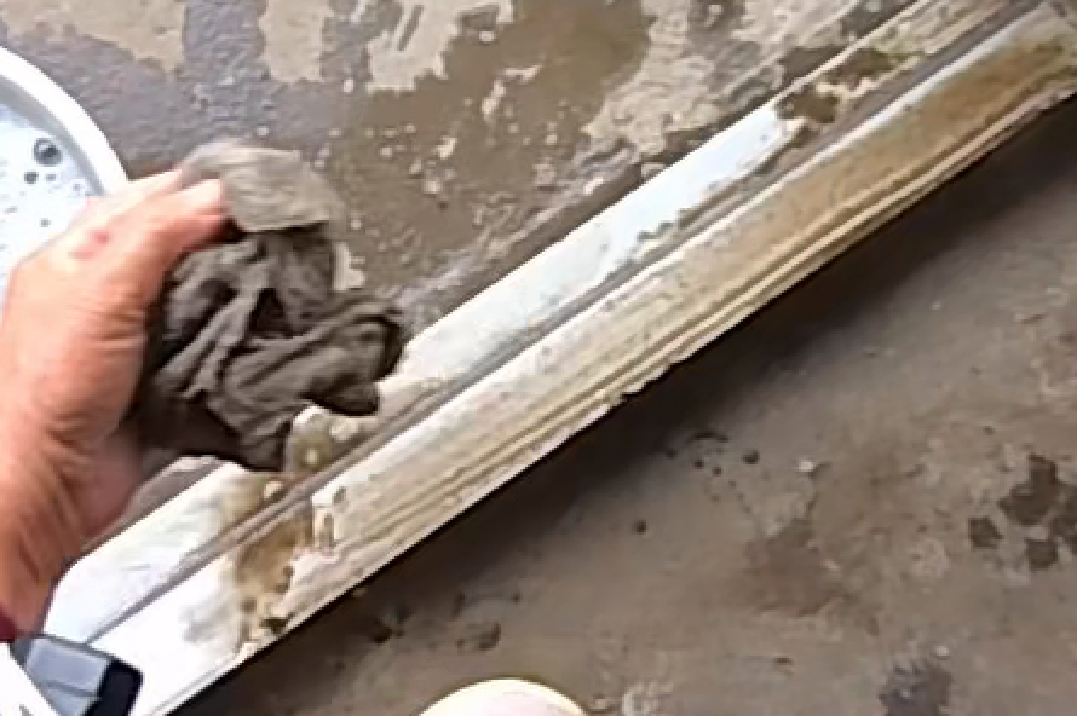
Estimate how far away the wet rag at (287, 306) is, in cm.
45.1
